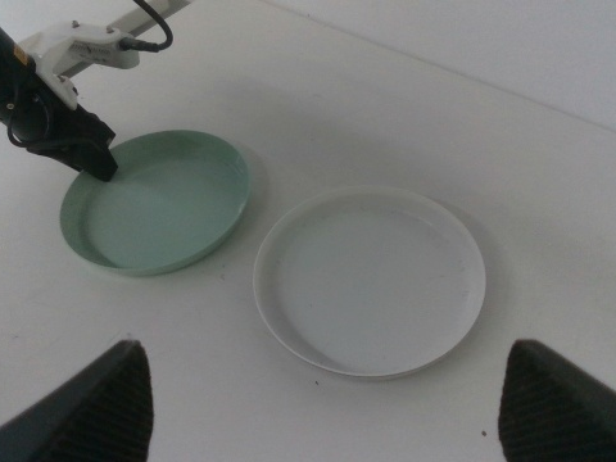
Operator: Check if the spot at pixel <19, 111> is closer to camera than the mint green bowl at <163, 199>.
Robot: Yes
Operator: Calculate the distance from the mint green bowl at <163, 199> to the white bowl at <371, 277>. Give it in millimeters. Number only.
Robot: 229
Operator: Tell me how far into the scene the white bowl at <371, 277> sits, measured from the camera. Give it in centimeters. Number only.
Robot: 49.1
